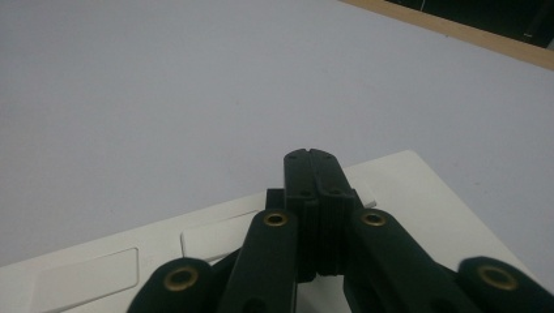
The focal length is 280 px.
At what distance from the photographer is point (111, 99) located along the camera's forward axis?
0.661ft

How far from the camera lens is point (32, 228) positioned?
0.131 meters

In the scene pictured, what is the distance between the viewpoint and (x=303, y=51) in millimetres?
254

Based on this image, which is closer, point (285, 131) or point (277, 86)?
point (285, 131)

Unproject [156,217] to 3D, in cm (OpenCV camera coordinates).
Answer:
(-5.8, 2.9, 13.7)

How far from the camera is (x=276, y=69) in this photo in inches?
9.15

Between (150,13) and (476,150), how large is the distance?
1.093 ft

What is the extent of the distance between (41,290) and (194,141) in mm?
102

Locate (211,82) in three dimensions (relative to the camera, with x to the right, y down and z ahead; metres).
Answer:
(-0.050, -0.058, 0.218)

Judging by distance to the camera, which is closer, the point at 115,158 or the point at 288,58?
the point at 115,158

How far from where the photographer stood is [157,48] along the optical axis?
254 millimetres

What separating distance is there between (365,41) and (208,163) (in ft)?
0.658

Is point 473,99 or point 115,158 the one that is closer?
point 115,158

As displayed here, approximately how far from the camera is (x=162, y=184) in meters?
0.150

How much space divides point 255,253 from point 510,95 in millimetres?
242

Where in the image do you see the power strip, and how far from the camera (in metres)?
[412,189], 0.118 metres

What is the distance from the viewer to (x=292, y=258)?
2.33 inches

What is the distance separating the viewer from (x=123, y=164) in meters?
0.160
